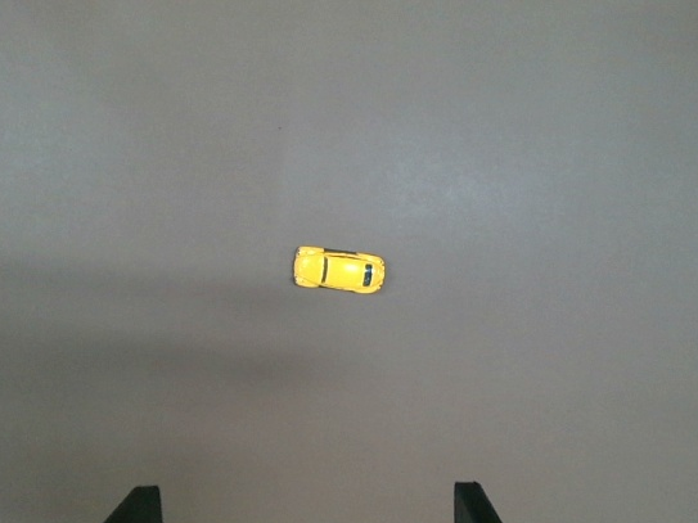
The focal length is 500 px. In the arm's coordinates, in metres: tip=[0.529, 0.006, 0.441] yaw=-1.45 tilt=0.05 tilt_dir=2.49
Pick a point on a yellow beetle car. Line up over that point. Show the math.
Yellow beetle car: at (346, 270)
Spot straight below the gripper: (343, 303)
Gap right in the picture ≈ 0.004 m
Gap up in the picture ≈ 0.043 m
Picture right, in the arm's axes = (cos(yaw), sin(yaw)) = (cos(-1.45), sin(-1.45)) = (0.121, -0.993)
Picture up, in the arm's axes = (-sin(yaw), cos(yaw)) = (0.993, 0.121)
Move = gap right × picture right + gap up × picture up = 0.004 × (0.121, -0.993) + 0.043 × (0.993, 0.121) = (0.043, 0.001) m
New position = tip + move = (0.529, 0.006) + (0.043, 0.001) = (0.572, 0.007) m
Distance to move = √(0.043² + 0.001²) = 0.043 m
Lined up before moving (within 0.02 m)? 0.043 ≥ 0.02, so no
